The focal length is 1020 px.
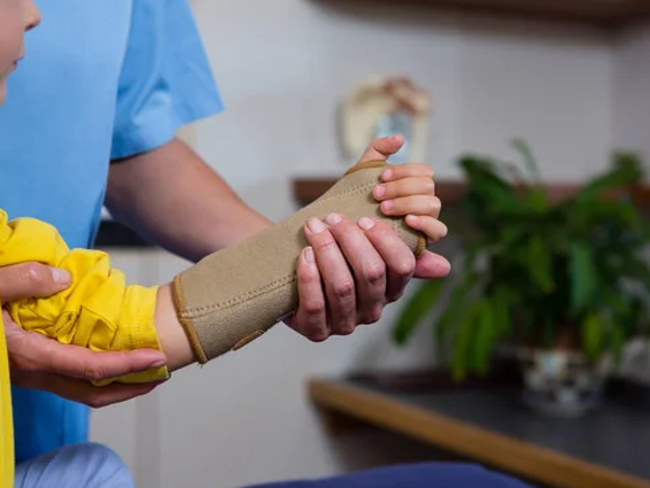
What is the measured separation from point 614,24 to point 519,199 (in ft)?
2.19

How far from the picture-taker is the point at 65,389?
0.71 meters

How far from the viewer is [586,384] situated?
177 centimetres

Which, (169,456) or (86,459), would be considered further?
(169,456)

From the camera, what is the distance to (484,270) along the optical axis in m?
2.05

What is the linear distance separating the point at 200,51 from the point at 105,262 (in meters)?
0.43

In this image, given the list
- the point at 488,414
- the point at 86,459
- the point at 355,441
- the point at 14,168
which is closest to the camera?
the point at 86,459

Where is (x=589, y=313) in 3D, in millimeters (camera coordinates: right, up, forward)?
(458, -120, 1754)

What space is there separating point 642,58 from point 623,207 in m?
0.63

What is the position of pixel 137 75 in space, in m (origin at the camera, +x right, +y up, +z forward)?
(-0.19, 0.17, 1.02)

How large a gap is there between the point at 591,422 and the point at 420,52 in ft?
2.87

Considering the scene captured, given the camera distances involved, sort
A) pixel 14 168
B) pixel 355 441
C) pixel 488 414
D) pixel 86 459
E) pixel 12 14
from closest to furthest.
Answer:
pixel 12 14 → pixel 86 459 → pixel 14 168 → pixel 488 414 → pixel 355 441

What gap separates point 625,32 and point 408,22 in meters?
0.54

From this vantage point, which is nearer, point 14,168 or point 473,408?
point 14,168

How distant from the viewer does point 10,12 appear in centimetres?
61

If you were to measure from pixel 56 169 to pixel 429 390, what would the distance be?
3.87 ft

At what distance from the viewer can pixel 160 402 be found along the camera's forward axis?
192 cm

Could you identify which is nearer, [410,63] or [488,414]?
[488,414]

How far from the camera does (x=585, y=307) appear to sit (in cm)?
175

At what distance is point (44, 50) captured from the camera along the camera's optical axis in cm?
90

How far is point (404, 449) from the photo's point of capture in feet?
7.14

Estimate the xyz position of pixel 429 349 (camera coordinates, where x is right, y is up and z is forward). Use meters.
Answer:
(0.22, -0.23, 2.17)

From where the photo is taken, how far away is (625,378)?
6.57ft
